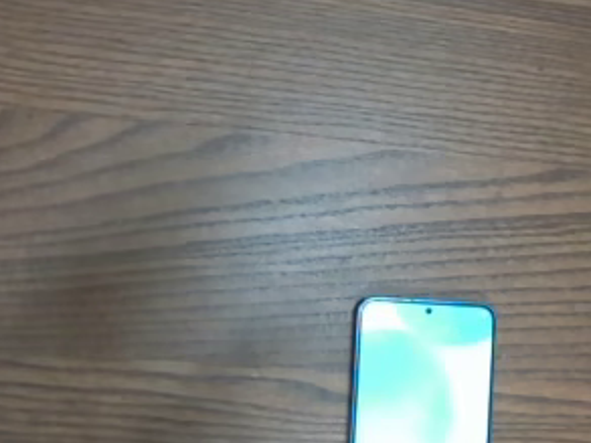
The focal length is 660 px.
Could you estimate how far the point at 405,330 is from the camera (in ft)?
1.108

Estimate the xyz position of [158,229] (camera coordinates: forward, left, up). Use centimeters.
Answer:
(33.4, 6.8, -0.4)

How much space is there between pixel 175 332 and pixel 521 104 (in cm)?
22.5

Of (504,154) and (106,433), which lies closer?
(106,433)

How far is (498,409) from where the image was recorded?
34.9 cm

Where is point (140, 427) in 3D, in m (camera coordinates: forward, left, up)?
(0.324, 0.077, -0.103)

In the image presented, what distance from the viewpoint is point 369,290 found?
345mm

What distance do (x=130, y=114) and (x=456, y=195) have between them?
0.176m

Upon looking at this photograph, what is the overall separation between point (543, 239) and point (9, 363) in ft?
0.939

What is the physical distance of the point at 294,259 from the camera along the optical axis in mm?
342

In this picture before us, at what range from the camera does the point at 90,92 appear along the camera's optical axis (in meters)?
0.336

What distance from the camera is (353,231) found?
34.8 cm

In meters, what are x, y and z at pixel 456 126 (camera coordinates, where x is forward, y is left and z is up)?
(0.361, -0.088, 0.052)

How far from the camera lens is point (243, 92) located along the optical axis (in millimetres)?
347

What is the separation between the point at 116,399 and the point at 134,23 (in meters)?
0.189

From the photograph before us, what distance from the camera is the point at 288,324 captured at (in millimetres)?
338

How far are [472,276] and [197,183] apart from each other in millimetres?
155

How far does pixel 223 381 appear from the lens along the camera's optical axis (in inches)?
13.04

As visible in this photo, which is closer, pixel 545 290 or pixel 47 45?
pixel 47 45

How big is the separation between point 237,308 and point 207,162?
7.6 centimetres

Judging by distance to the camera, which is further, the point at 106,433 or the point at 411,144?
the point at 411,144
